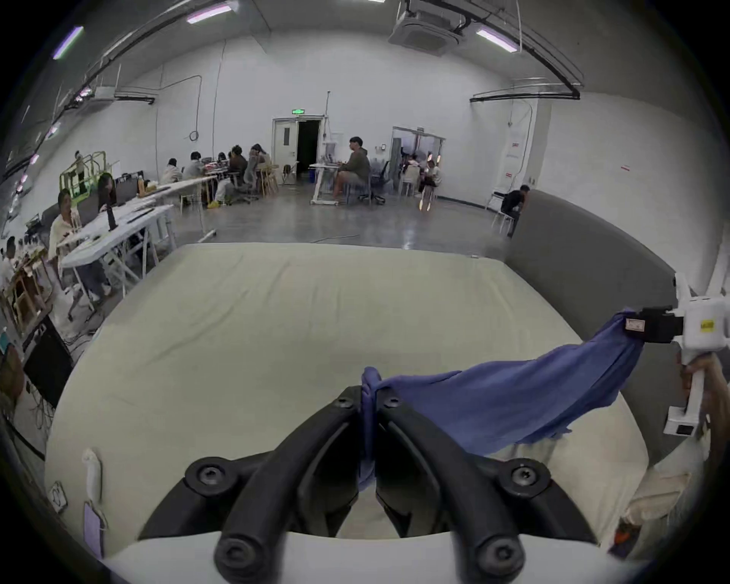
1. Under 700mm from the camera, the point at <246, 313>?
yes
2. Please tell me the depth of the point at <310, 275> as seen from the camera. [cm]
Around 79.2cm.
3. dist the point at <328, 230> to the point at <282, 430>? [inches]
Best guess: 102.9in.
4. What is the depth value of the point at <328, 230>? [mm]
2703mm.
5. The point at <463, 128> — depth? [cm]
514.7cm or so.
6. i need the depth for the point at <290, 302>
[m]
Roughly 0.651m.
